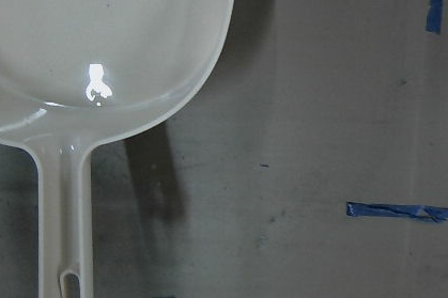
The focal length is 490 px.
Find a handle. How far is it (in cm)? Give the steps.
Pixel: (66, 287)
Edges: (39, 247), (91, 246)
Span in the image = √((91 − 39)² + (247 − 246)²) = 52 px
True span ≈ 3.1 cm
Distance = focal length × true span / span in the image = 490 × 3.1 / 52 = 29.2 cm
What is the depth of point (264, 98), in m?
0.364
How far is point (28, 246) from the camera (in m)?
0.395
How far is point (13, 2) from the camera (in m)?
0.353
